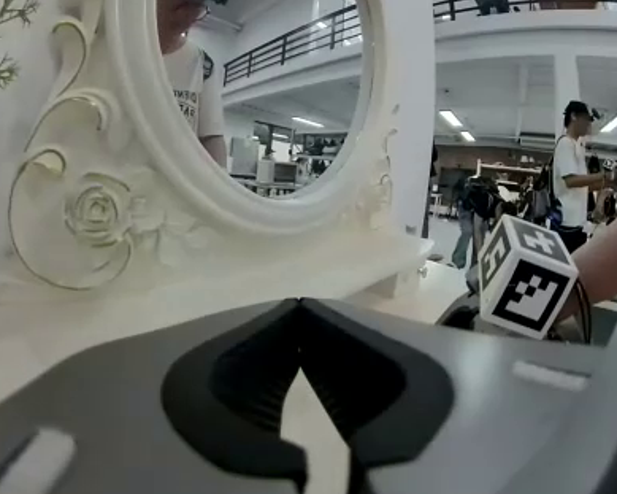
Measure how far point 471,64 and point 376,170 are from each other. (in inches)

120 in

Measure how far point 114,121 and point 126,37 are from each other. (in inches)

3 in

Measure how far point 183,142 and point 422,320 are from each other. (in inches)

18 in

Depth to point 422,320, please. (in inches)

16 in

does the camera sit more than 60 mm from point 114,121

yes

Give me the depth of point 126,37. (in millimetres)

125 mm

